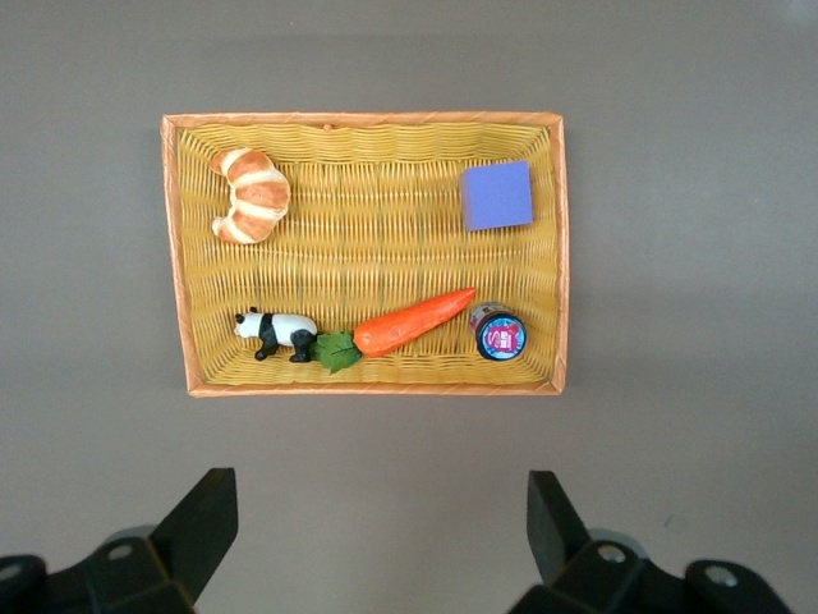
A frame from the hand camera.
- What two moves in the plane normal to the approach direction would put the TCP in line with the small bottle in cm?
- 9.2 centimeters right, 1.8 centimeters up.
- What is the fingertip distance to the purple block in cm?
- Approx. 37.7 centimeters.
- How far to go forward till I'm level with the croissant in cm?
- Approx. 34.7 centimeters.
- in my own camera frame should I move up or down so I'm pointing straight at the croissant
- Up.
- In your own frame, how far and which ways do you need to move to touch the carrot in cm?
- 2.7 centimeters left, 0.5 centimeters up, 36.7 centimeters forward.
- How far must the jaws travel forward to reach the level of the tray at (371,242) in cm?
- Approx. 39.8 centimeters.
